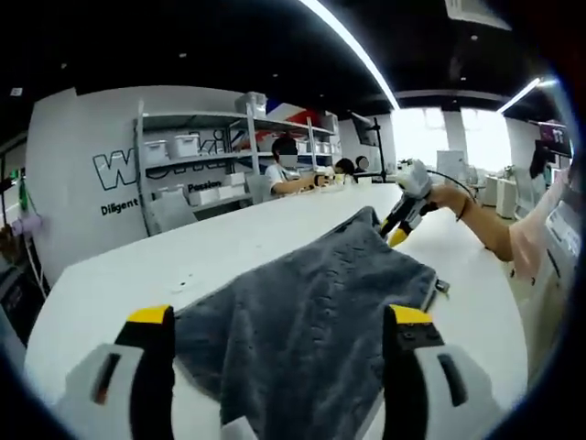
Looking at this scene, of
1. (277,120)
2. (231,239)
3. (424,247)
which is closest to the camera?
(424,247)

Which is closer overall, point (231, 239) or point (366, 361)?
point (366, 361)

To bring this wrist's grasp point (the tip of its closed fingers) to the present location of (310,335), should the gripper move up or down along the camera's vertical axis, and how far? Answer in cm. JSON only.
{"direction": "down", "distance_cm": 8.1}

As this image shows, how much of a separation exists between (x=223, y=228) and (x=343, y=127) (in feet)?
18.62

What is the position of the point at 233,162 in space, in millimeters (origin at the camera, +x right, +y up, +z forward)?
(-866, 880, 2742)

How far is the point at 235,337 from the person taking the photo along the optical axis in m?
0.19

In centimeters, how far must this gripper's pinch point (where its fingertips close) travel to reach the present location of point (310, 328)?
11.3

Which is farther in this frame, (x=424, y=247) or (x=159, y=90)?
(x=159, y=90)

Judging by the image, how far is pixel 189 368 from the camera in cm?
15.1

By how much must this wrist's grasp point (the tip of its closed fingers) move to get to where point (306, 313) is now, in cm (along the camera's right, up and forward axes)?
(2.3, -6.7, 10.4)

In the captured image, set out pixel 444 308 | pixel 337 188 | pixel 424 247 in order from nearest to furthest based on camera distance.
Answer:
pixel 444 308 < pixel 424 247 < pixel 337 188

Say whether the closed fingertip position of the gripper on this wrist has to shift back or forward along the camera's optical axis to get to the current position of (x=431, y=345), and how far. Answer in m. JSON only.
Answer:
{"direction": "back", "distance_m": 0.068}

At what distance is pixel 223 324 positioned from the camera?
8.94 inches

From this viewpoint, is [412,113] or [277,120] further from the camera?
[412,113]

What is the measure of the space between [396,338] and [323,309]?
0.17 m

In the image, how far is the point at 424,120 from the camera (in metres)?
4.06

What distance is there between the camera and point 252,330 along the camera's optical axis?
20.4 centimetres

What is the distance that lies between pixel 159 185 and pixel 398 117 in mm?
6155

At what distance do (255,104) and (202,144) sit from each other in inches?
38.65

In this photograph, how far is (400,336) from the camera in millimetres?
69

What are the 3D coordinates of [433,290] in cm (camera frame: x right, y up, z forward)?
(22.7, -10.9, 22.9)

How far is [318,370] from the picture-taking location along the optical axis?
0.482ft

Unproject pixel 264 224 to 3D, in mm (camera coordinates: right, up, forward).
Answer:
(-107, -12, 783)

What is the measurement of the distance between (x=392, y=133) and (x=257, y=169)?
4645 millimetres

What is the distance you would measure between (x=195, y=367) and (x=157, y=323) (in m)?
0.15

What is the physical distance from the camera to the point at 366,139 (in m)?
1.84

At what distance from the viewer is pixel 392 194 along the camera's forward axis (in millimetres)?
1091
